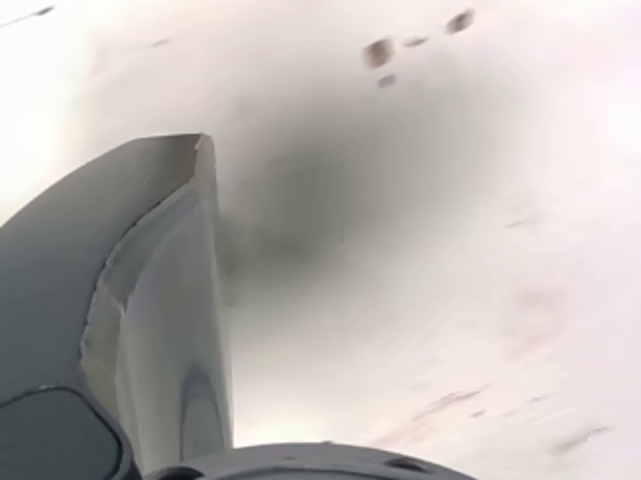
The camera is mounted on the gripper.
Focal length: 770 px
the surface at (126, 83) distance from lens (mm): 319
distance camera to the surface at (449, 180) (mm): 398
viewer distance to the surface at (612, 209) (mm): 441
